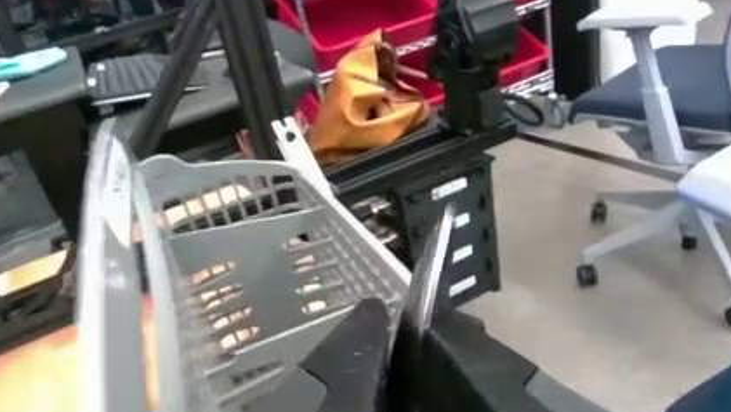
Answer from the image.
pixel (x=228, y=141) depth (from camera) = 0.86 m
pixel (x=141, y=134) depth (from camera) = 0.46 m
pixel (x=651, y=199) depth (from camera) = 1.84 m
